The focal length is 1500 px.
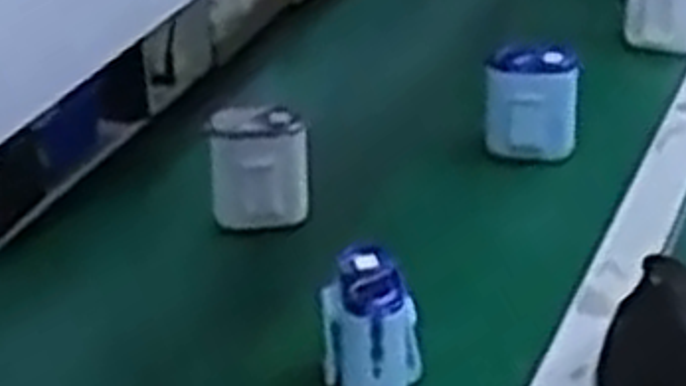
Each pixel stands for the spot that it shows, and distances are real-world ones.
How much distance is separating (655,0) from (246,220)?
47.3cm

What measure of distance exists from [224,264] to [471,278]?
0.715 feet

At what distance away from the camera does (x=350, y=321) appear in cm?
87.6

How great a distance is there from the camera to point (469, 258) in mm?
1275

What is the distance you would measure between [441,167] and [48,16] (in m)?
0.930

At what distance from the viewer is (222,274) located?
1.197m

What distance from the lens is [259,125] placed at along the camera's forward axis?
3.528 ft

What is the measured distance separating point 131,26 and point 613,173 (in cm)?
101.4

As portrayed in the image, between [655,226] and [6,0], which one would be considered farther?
[655,226]

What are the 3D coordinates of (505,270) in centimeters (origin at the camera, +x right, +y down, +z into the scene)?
(13.7, 6.5, 128.7)

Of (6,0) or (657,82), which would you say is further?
(657,82)

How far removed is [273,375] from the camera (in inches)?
37.31

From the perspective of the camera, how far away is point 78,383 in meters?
1.142

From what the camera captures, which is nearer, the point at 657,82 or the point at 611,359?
the point at 611,359

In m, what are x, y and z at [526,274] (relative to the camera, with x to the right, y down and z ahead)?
(0.156, 0.068, 1.294)

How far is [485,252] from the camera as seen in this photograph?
1.280 metres

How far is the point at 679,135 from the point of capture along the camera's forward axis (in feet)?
3.997

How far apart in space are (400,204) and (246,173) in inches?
8.14

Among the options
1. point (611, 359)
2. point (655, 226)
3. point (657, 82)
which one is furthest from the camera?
point (657, 82)

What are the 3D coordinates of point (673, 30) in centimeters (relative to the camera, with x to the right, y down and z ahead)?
(29.6, -14.6, 136.3)

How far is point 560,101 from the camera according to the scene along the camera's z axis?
117.7 centimetres

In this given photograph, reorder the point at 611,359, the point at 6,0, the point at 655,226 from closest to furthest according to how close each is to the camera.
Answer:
1. the point at 6,0
2. the point at 611,359
3. the point at 655,226

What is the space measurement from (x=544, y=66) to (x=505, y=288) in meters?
0.218
